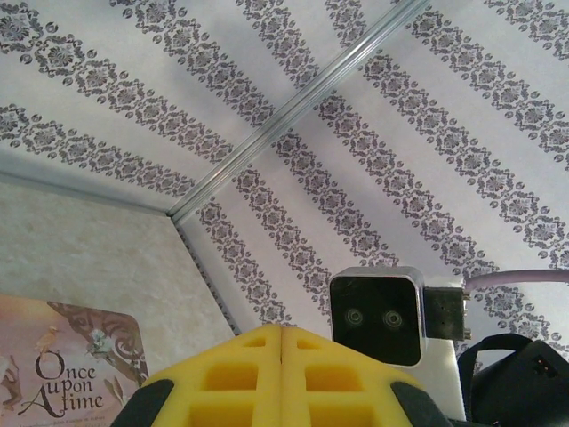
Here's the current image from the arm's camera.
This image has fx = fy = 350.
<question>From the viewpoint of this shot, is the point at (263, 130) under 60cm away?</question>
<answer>No.</answer>
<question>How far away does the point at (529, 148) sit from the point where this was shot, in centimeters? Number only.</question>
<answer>66</answer>
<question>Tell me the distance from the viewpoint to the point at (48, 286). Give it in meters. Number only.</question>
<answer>0.47</answer>
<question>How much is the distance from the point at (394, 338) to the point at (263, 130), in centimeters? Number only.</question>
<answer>76</answer>
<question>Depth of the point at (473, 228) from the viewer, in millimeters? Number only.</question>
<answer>682</answer>
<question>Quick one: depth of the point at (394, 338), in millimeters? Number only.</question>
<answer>159</answer>
